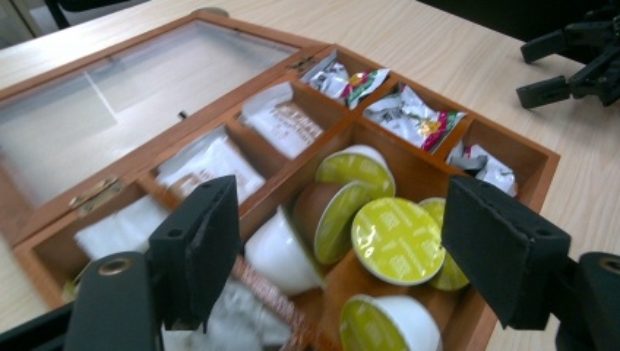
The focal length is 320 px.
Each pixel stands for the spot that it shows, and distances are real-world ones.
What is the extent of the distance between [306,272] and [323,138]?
0.288ft

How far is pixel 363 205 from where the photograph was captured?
0.201 m

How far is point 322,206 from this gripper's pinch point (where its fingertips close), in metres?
0.067

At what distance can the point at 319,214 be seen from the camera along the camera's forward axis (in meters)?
0.178

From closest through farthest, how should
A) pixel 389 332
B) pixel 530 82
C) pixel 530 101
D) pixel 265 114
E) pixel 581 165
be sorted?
pixel 389 332 < pixel 265 114 < pixel 581 165 < pixel 530 101 < pixel 530 82

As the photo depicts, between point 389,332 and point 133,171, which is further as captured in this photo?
point 133,171

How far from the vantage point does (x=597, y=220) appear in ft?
0.800

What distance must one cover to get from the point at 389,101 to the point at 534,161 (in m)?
0.109

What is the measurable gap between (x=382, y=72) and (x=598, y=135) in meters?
0.232

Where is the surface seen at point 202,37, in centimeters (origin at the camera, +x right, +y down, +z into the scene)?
(-11.6, -14.9, 34.0)

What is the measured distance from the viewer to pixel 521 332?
0.627 feet

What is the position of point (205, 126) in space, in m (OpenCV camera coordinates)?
(-0.068, -0.032, 0.206)

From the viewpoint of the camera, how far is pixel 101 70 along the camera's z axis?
29.6 cm

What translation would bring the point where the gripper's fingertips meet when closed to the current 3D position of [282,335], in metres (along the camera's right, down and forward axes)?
(-0.022, 0.062, 0.025)

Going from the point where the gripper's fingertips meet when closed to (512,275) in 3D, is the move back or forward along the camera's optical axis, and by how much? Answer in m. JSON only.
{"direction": "back", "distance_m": 0.046}

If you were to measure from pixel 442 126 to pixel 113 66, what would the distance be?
301 millimetres

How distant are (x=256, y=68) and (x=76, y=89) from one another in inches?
6.27

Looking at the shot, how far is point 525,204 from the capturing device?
0.191 meters

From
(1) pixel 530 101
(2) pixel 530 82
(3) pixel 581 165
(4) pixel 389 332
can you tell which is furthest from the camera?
(2) pixel 530 82

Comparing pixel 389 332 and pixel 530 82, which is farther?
pixel 530 82

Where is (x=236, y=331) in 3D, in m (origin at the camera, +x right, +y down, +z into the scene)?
(-0.031, 0.065, 0.133)

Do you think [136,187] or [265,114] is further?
[265,114]

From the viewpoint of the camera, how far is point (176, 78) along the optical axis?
0.301 m

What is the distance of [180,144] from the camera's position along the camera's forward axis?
19.6cm

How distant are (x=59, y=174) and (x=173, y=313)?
200 millimetres

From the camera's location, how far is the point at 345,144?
0.226 metres

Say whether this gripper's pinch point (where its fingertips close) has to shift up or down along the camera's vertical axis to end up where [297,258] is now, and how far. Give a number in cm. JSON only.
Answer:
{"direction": "down", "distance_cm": 3.4}
